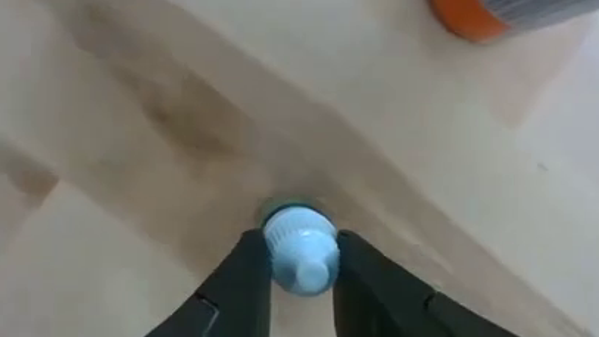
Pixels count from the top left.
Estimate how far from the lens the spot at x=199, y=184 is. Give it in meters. 0.136
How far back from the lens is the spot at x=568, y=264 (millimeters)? 162
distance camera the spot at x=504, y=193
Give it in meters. 0.156
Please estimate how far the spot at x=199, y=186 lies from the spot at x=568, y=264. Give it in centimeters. 12.3
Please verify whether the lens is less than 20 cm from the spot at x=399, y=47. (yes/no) yes
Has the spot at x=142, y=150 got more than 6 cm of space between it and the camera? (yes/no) yes
